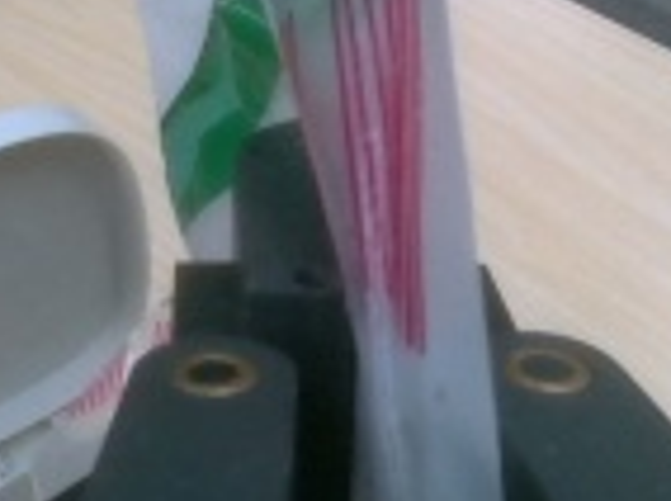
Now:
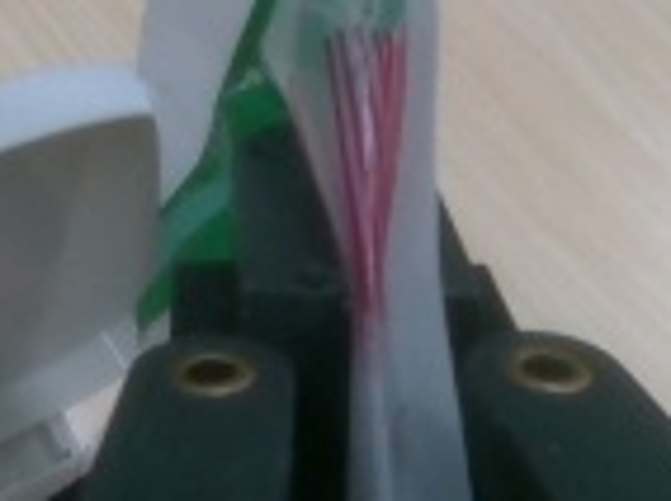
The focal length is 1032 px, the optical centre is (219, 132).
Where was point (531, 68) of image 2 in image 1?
[492, 138]
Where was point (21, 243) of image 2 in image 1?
out of view
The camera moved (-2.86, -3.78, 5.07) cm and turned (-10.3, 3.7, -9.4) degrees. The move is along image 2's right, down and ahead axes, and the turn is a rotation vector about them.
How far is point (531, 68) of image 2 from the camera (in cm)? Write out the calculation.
Match in image 1: (492, 138)
Lens distortion: small
Without the rotation = (492, 138) rotated by (10.3, -3.7, 9.4) degrees = (435, -8)
Parallax in x = 435 - 531 = -96 px
Pixels from centre = 435 - 219 = 216 px
Depth = (focal length * move right - pixels from centre * move ahead) / parallax = (1032 * (-2.86) - 216 * 5.07) / (-96) = (-2951.52 - 1095.12) / (-96) = -4046.64 / (-96) = 42.2 cm
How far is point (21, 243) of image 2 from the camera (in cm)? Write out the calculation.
Match in image 1: out of view, so can't triangulate
Depth by eye: about 14.6 cm
